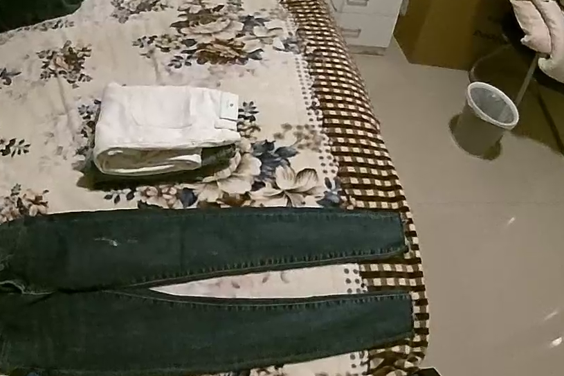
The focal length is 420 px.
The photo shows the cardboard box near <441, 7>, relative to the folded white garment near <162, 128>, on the right.
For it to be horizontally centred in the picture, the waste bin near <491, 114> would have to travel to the left.
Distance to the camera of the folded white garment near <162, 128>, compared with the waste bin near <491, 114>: closer.
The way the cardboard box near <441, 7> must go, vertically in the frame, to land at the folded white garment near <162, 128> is down.
